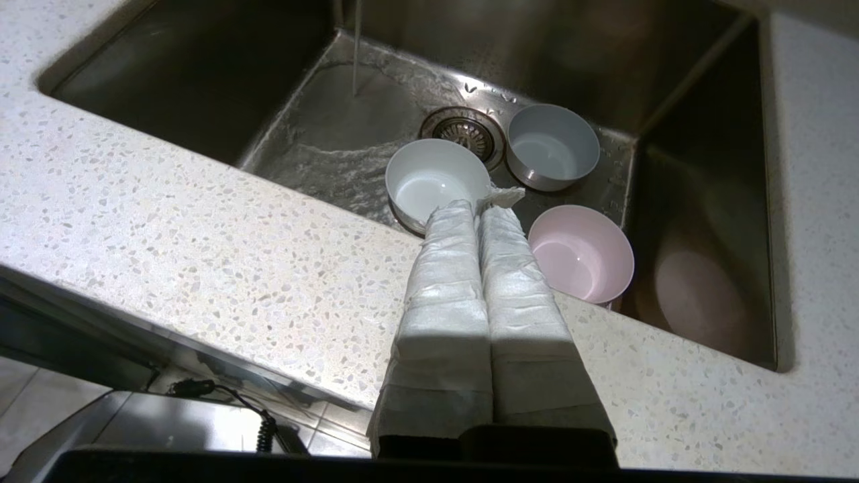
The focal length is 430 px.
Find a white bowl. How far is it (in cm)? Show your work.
Location: (437, 175)
Endpoints: (391, 200), (475, 156)
Span in pixels = √((475 - 391)² + (200 - 156)²) = 95 px
True span ≈ 11.9 cm
Distance from the camera = focal length · true span / span in pixels = 430 · 11.9 / 95 = 53.9 cm
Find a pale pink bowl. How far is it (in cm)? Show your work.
Location: (577, 240)
Endpoints: (529, 232), (633, 272)
Span in pixels = √((633 - 529)² + (272 - 232)²) = 111 px
True span ≈ 13.1 cm
Distance from the camera = focal length · true span / span in pixels = 430 · 13.1 / 111 = 50.7 cm
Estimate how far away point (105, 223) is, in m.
0.226
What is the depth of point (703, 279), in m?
0.376
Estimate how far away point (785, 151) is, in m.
0.335
